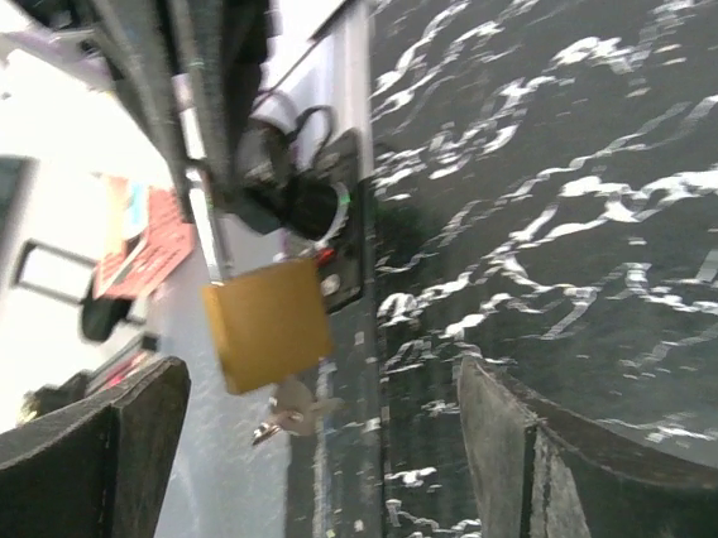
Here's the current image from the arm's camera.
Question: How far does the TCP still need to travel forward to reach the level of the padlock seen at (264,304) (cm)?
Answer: 1.5cm

